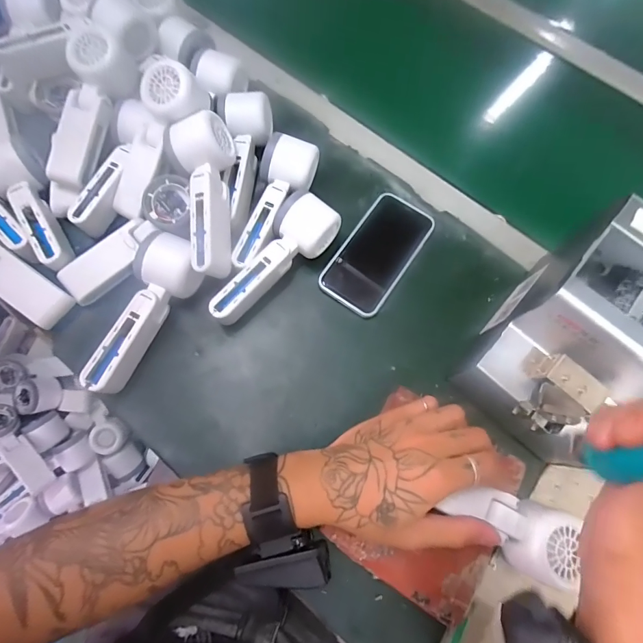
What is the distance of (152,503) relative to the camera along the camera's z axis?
30.5 cm

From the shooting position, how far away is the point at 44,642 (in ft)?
0.910

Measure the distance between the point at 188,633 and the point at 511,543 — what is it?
1.143ft

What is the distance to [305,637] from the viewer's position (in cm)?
46.5

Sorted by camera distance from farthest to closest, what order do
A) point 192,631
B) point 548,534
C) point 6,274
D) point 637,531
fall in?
point 192,631, point 6,274, point 548,534, point 637,531

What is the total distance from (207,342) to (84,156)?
231mm

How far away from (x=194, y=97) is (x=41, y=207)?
0.632 ft

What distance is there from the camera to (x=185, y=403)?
39.9cm

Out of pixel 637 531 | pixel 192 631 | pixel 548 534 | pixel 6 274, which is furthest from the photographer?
pixel 192 631

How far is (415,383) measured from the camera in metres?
0.410

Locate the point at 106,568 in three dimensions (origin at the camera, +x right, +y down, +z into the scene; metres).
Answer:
(-0.148, 0.169, 0.281)

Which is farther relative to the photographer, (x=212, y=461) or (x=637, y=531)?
(x=212, y=461)

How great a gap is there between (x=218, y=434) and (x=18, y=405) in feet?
1.478

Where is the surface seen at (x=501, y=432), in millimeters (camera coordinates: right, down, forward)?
(177, 108, 396)

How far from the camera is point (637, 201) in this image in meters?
0.312

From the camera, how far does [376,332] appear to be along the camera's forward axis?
1.376 feet

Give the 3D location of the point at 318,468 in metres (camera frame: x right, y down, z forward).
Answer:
(-0.002, 0.114, 0.316)

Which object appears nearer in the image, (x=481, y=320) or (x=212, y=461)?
(x=212, y=461)

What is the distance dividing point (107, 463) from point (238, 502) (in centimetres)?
52.6

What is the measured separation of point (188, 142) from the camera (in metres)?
0.387

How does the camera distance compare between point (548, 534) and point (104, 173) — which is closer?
point (548, 534)

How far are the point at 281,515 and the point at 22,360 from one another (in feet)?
2.024

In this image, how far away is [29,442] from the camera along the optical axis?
0.648 metres
